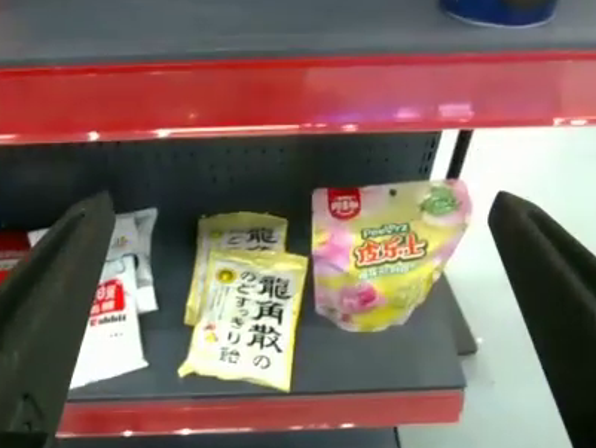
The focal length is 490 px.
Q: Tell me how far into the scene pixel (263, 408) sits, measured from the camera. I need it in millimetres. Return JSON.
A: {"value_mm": 575}
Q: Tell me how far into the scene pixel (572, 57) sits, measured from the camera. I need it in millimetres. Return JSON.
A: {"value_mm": 270}
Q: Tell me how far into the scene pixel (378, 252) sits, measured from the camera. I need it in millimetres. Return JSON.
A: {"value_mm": 556}
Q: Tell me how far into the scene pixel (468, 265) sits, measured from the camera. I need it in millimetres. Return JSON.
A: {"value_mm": 1398}
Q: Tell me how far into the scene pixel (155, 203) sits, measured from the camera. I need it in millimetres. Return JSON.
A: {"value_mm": 735}
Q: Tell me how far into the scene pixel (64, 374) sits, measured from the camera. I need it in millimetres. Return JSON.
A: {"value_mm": 94}
